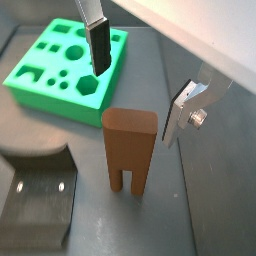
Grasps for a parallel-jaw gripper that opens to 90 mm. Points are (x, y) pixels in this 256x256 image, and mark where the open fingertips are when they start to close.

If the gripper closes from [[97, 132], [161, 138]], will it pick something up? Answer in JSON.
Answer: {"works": true}

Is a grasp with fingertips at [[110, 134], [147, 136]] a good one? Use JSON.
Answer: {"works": false, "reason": "too_narrow"}

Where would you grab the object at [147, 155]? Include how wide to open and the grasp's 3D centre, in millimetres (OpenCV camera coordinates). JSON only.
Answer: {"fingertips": [[98, 137], [159, 140]], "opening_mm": 77, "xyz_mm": [5, 10, 197]}

